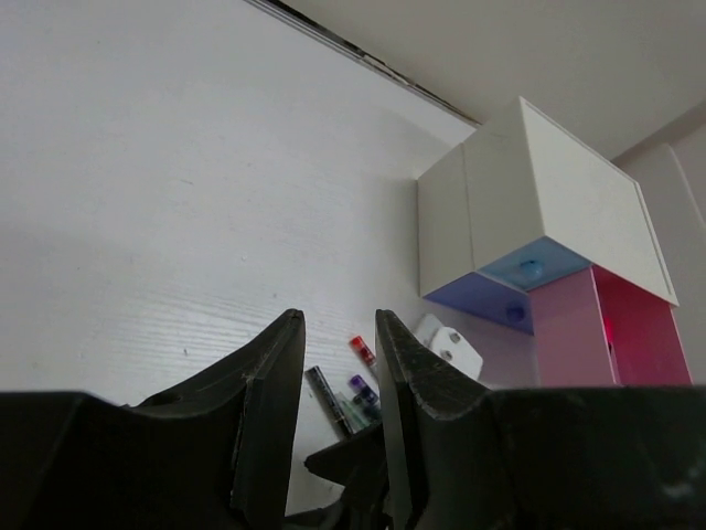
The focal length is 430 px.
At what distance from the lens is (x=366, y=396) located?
38.0 cm

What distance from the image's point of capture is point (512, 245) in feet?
1.235

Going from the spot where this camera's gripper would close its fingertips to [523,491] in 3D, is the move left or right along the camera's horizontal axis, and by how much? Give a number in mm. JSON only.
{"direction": "right", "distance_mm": 18}

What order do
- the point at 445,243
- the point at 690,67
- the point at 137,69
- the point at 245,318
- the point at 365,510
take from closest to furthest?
1. the point at 365,510
2. the point at 245,318
3. the point at 137,69
4. the point at 445,243
5. the point at 690,67

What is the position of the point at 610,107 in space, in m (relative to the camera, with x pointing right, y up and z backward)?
(0.427, 0.274, -0.717)

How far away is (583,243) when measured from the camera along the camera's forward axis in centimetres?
38.3

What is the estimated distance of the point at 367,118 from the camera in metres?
0.545

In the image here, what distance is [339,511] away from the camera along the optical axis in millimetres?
212

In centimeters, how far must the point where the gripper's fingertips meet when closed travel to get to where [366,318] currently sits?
27.5

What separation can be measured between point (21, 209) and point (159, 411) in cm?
30.9

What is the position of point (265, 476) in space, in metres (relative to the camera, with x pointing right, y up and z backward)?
(-0.019, -0.042, -0.088)

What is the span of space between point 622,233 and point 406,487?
1.526ft

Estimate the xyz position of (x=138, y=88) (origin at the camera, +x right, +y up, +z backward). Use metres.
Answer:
(-0.193, 0.161, -0.379)

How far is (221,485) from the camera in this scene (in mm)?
63

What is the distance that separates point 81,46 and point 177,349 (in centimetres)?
27.4

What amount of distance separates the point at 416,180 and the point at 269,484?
0.495 m

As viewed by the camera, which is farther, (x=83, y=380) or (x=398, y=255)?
(x=398, y=255)

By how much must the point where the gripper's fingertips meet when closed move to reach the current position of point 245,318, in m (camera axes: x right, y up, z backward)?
(-0.084, -0.022, -0.203)

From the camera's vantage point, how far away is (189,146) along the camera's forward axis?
38.5 cm

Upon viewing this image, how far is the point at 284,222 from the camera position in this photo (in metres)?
0.411

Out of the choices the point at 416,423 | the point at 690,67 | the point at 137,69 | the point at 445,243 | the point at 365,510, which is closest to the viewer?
the point at 416,423

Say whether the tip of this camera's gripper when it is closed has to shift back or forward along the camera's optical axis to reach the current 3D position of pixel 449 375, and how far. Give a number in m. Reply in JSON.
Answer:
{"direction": "back", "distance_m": 0.063}

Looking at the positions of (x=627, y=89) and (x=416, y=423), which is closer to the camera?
(x=416, y=423)

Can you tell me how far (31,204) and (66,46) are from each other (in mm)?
154

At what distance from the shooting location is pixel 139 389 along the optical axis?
0.953 feet

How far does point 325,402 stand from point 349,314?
87 millimetres

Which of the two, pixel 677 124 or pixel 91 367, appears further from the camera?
pixel 677 124
